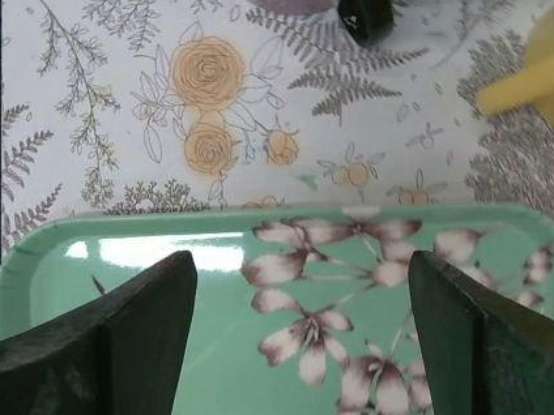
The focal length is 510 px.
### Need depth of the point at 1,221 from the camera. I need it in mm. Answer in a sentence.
From the viewpoint of this photo, the point at 1,221 is 289 millimeters away.

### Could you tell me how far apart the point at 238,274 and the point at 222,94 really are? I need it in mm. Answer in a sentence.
Taking depth into account, the point at 238,274 and the point at 222,94 are 98 millimeters apart.

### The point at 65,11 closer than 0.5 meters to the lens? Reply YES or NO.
YES

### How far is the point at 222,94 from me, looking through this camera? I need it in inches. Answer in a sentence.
The camera sees the point at 222,94 at a depth of 11.0 inches.

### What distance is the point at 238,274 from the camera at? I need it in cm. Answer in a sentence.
From the lens, the point at 238,274 is about 27.9 centimeters away.

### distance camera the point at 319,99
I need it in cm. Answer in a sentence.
The point at 319,99 has a depth from the camera of 27.7 centimeters.

